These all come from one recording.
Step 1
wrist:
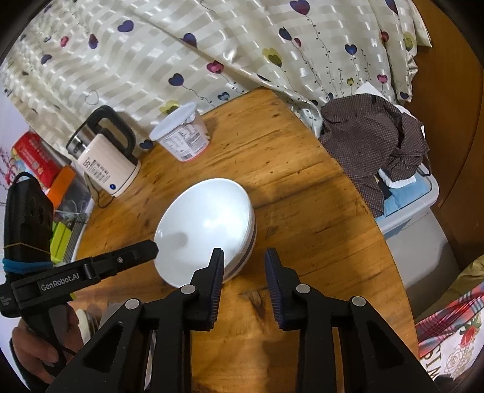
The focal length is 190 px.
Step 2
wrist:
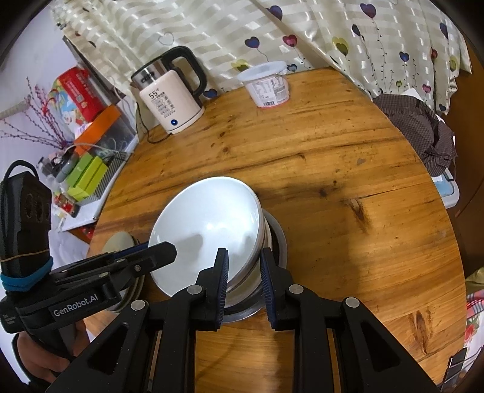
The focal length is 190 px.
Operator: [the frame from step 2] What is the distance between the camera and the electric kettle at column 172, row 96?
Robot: About 42.9cm.
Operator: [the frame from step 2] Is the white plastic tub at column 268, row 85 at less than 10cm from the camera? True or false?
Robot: false
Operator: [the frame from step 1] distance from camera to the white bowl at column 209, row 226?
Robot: Around 19.4cm.
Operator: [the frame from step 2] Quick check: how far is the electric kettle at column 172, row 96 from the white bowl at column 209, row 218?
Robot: Close to 42.6cm.
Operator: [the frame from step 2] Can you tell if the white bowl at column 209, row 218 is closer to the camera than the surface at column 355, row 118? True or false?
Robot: true
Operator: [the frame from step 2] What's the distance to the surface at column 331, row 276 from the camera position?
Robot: Around 16.2cm.
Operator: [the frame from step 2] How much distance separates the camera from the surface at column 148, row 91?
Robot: It's roughly 39.6cm from the lens.
